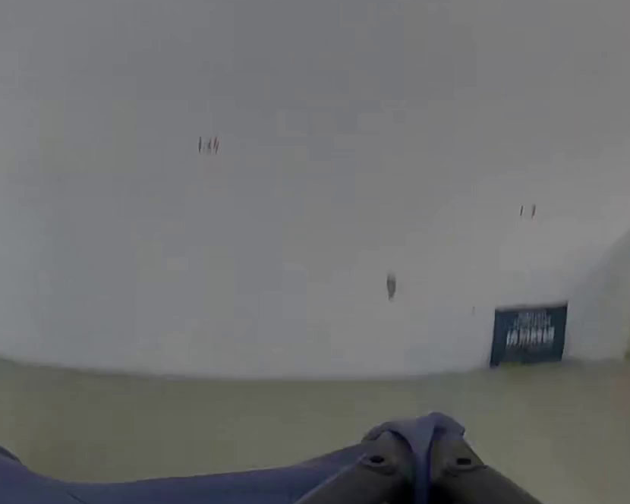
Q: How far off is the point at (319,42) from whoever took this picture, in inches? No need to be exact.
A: 27 inches
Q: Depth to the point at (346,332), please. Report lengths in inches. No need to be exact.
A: 34 inches
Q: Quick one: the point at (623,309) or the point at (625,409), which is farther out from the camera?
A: The point at (623,309)
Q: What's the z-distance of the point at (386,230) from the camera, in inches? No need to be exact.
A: 31 inches
